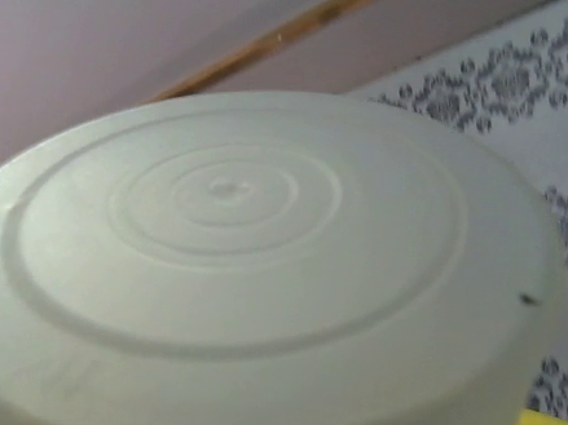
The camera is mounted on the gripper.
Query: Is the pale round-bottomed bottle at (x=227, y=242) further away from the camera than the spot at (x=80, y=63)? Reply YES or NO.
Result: NO
